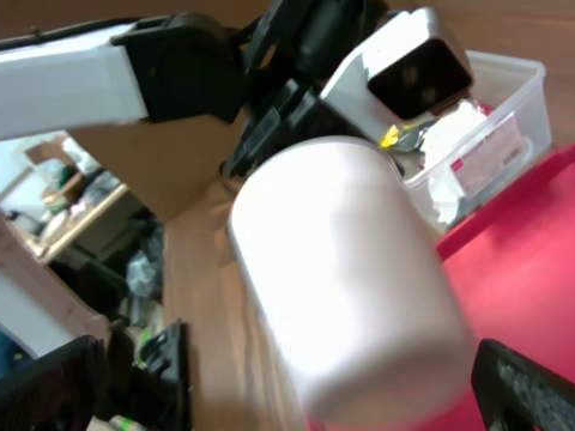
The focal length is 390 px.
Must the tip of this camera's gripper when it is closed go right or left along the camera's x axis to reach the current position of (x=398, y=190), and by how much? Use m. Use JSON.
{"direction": "right", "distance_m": 0.041}

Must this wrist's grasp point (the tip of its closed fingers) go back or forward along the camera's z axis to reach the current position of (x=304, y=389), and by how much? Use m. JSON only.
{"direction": "forward", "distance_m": 0.019}

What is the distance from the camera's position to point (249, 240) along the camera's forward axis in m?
0.13

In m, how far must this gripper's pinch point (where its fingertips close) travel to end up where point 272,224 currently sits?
0.05

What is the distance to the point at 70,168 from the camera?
1.96 metres

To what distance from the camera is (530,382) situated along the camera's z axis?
0.07 metres

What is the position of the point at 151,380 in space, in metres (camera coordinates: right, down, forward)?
(-0.173, 0.210, 0.493)

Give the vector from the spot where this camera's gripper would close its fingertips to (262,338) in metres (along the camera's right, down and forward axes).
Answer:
(-0.032, 0.129, 0.423)

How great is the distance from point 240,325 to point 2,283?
30.6 cm

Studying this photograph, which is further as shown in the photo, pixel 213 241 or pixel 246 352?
pixel 213 241

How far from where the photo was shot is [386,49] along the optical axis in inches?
7.66

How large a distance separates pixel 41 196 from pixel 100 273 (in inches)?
20.62

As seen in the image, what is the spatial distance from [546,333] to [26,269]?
455 mm

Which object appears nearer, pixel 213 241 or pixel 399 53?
pixel 399 53

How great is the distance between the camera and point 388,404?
0.12 metres

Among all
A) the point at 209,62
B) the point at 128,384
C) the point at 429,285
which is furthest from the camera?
the point at 128,384

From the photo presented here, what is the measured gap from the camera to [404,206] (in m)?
0.14

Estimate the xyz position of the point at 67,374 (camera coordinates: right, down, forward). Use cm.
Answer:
(-4.5, 3.2, 7.9)

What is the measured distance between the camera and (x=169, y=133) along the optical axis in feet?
2.75

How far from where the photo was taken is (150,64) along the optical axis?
9.61 inches

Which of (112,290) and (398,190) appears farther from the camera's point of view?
(112,290)

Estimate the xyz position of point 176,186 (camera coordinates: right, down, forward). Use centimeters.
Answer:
(-26.1, -6.9, 91.5)

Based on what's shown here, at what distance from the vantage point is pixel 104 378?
0.10 m

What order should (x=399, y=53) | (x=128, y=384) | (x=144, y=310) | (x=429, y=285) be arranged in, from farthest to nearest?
(x=144, y=310) → (x=128, y=384) → (x=399, y=53) → (x=429, y=285)

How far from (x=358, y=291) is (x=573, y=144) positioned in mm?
399

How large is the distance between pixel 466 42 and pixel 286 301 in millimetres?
700

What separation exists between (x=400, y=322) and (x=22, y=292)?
361 millimetres
